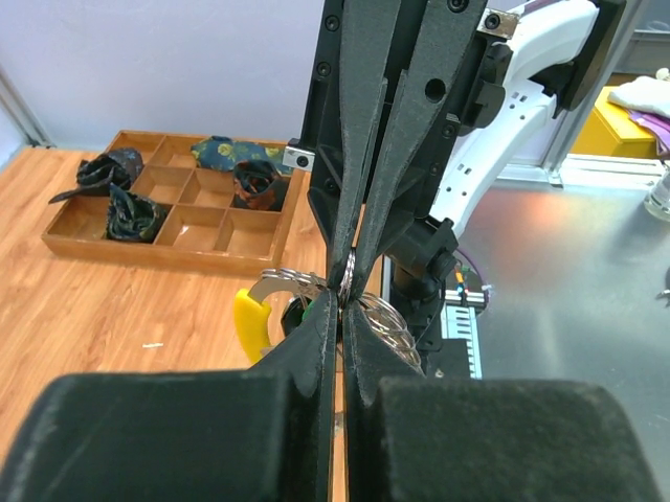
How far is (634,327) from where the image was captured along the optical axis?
558mm

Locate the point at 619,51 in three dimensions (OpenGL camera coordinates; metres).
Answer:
(0.404, 0.295, -0.587)

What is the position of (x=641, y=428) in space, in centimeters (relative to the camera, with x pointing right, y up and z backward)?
(35.3, -20.4, -47.5)

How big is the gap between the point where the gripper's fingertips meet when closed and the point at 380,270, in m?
0.471

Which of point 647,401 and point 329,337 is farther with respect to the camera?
point 647,401

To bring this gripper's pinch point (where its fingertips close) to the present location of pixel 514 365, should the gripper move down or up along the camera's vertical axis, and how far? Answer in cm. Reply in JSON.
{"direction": "down", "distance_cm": 12.4}

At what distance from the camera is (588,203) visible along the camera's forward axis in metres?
0.710

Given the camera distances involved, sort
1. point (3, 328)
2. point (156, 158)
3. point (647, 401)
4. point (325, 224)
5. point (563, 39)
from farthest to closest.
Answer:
point (156, 158) → point (3, 328) → point (647, 401) → point (563, 39) → point (325, 224)

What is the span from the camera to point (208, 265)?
592mm

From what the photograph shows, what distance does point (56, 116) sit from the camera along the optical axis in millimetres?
797

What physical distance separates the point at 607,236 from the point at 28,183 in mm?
1006

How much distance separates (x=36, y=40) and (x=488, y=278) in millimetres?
838

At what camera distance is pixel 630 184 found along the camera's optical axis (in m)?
0.732

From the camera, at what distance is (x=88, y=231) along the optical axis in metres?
0.651

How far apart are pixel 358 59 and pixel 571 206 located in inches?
26.73

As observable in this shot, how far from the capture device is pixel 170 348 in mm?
534

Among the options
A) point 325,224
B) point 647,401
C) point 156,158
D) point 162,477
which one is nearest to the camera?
point 162,477

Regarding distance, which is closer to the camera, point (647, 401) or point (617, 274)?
point (647, 401)

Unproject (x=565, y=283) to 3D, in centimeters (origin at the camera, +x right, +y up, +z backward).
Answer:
(33.4, -4.3, -60.4)

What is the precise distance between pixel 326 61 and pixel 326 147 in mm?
36

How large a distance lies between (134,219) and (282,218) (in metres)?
0.213

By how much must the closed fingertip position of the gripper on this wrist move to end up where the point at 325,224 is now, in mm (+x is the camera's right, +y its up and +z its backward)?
(-6, 31, -23)

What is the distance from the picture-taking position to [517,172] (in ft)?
2.479

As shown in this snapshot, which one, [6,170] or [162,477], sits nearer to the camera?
[162,477]

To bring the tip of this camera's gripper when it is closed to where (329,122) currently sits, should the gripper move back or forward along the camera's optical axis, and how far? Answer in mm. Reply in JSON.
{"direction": "forward", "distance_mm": 32}

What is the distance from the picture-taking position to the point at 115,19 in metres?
0.642

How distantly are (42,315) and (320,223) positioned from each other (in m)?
0.572
